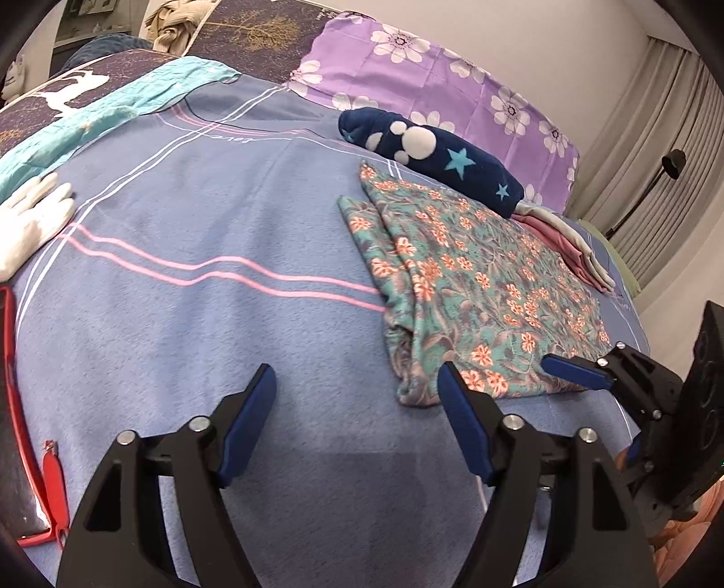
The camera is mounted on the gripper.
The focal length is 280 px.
How far off is the bed located at (188, 326) from whoever took this picture? Give it in cm. 13.0 cm.
Can you tell how far the surface at (466, 378) is from the camera? Give it in cm. 15.4 cm.
